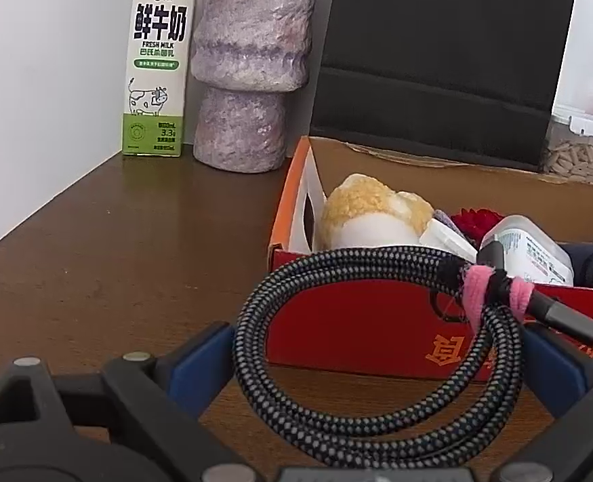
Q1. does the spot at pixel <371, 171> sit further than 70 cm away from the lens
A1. no

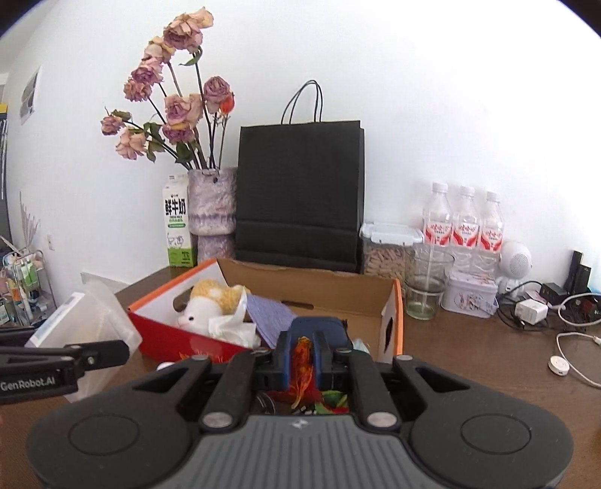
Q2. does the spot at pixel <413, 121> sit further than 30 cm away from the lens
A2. yes

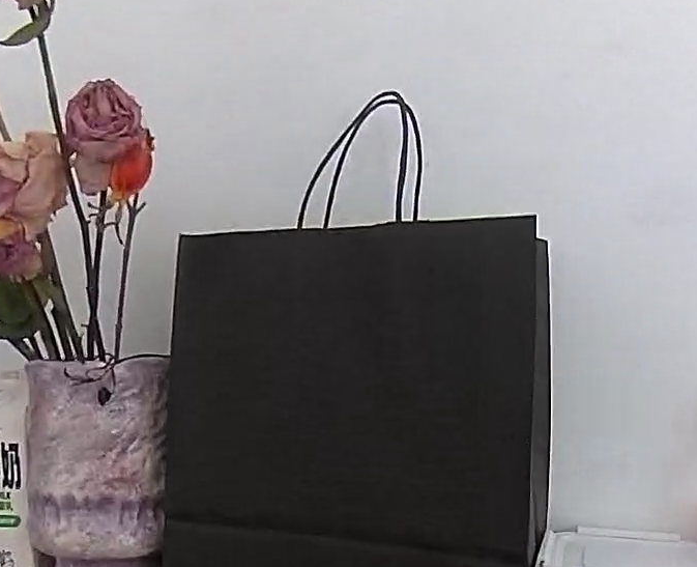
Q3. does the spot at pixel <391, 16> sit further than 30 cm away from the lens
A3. yes

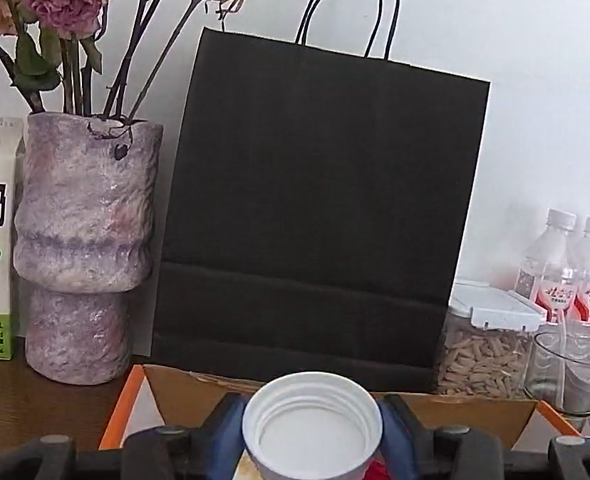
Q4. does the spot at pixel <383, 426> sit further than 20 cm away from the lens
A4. no

